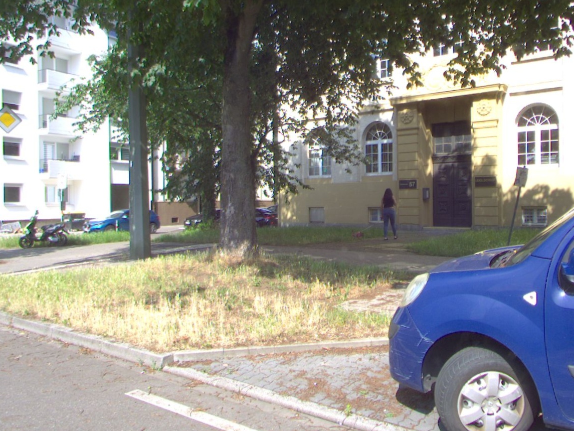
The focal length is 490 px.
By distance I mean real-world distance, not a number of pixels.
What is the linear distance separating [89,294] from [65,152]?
1234 inches

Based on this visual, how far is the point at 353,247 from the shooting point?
1347 cm

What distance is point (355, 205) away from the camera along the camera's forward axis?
22.4 m

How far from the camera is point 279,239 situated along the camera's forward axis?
1611 centimetres

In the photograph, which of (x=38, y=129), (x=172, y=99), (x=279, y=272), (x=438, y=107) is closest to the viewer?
(x=279, y=272)

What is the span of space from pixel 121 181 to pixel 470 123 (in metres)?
24.5

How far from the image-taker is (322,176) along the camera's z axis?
24128 mm

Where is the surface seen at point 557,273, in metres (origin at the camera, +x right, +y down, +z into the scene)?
(1.51, 0.31, 2.64)

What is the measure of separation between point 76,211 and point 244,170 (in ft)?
85.2

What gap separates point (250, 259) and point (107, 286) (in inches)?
104

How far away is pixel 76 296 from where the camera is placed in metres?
7.27

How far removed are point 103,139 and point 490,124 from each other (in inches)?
1001

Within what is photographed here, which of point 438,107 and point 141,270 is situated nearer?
point 141,270

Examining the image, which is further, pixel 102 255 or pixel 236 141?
pixel 102 255

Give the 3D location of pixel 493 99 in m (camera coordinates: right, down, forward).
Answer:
(7.84, -4.24, 18.01)

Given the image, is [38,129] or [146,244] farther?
[38,129]

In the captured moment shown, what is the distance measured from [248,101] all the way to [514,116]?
40.8ft

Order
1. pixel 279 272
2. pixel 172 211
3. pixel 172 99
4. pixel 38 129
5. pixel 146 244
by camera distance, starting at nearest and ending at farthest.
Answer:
pixel 279 272
pixel 146 244
pixel 172 99
pixel 38 129
pixel 172 211

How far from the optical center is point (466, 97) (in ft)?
62.5

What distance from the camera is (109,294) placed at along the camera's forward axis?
741cm

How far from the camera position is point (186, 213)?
39805mm

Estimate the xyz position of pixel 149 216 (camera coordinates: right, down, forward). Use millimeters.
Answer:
(-3324, 2, 12327)

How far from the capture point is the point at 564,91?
16.9m
